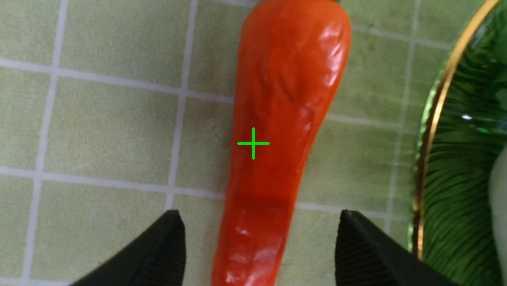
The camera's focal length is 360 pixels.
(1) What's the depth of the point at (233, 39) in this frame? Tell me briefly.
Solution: Maybe 5.6 inches.
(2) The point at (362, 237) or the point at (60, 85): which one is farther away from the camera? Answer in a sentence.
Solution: The point at (60, 85) is further.
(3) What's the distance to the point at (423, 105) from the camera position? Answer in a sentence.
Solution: The camera is 6.2 inches from the point at (423, 105).
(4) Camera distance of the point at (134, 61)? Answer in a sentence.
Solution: It's about 5.4 inches away.
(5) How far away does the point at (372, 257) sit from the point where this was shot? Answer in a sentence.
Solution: Its depth is about 3.5 inches.
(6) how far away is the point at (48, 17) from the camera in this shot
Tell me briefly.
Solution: Depth: 5.1 inches.
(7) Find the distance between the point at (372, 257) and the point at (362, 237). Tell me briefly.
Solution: Roughly 0.3 inches in a straight line.
